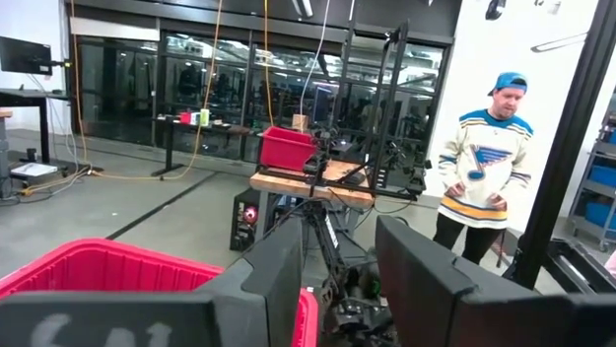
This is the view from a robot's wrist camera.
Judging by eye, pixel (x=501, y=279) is 6 cm from the camera.
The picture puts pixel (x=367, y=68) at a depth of 453 cm.
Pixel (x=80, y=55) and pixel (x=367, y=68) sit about 446 cm from each other.
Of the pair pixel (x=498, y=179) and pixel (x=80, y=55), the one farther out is pixel (x=80, y=55).
